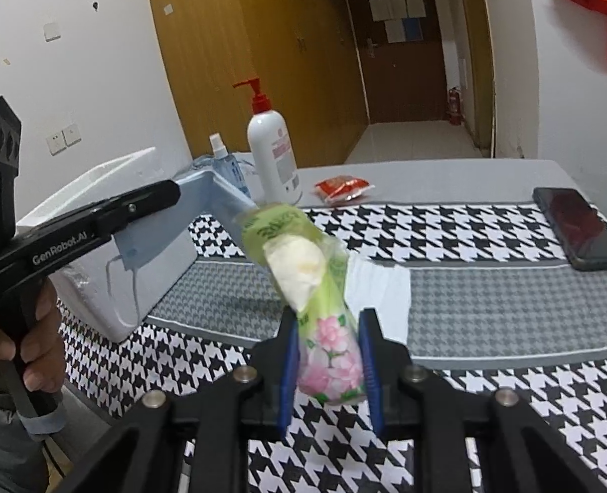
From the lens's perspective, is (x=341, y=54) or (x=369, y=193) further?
(x=341, y=54)

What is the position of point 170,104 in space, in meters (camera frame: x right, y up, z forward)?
(-0.803, 0.822, 1.547)

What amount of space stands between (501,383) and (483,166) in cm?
39.3

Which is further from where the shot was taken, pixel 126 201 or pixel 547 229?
pixel 547 229

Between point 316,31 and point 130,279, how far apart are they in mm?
2458

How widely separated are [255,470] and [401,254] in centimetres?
24.8

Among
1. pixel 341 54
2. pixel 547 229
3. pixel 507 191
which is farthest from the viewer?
pixel 341 54

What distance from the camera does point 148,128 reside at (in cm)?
142.5

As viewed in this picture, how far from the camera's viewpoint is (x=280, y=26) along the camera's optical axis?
58.74 inches

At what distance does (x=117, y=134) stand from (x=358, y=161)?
202.5 centimetres

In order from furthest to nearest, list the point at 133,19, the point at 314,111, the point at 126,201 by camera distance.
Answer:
the point at 314,111
the point at 133,19
the point at 126,201

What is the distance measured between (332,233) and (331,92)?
7.858ft

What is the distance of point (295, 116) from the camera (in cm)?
176.0

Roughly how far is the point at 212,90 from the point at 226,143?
0.320 m

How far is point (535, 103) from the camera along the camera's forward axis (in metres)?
0.891

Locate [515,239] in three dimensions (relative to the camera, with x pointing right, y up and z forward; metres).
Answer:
(0.233, 0.007, 0.280)

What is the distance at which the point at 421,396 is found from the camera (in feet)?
0.214

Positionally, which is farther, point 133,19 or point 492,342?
point 133,19

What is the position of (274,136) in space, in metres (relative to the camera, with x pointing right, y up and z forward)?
(-0.042, 0.153, 0.407)

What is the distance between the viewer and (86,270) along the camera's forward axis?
25.1 centimetres

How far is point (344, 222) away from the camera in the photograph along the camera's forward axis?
1.291 ft

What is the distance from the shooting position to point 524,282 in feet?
0.756

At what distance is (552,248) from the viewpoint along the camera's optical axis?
0.248 meters
